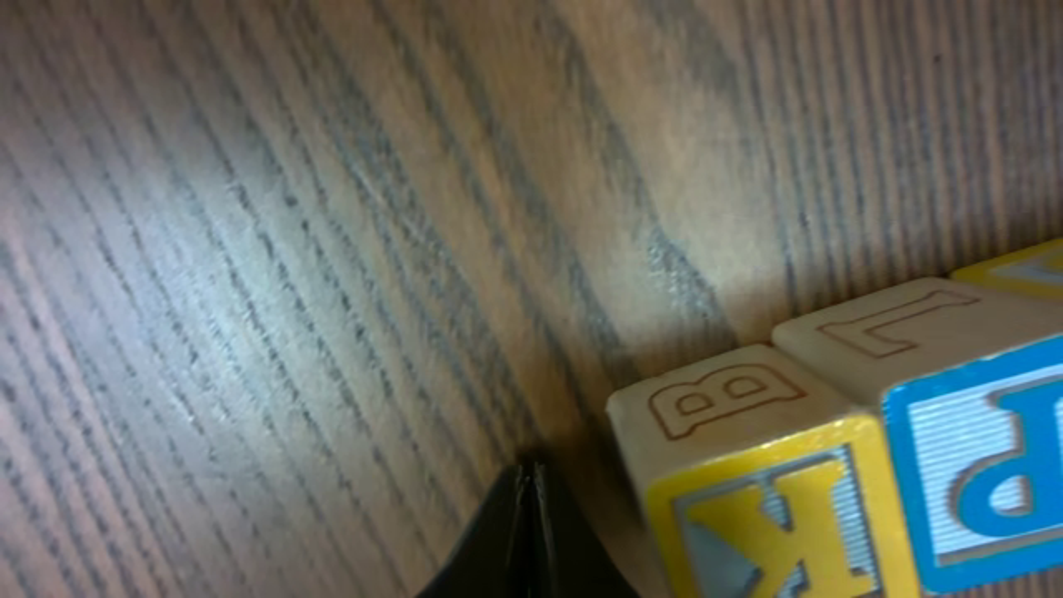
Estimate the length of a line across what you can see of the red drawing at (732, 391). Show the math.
Real span ≈ 1.9 cm
Edges: (657, 418), (780, 375)
Span in pixels = √((780 - 657)² + (418 - 375)²) = 130 px
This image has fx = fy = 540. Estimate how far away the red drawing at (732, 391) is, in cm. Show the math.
Distance = focal length · real span / span in pixels = 540 · 1.9 / 130 = 7.9 cm
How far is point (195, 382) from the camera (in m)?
0.094
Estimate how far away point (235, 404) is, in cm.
9.5
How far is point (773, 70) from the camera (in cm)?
8.4
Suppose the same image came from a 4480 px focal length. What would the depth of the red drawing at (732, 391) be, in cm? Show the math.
Distance = focal length · real span / span in pixels = 4480 · 1.9 / 130 = 65.5 cm
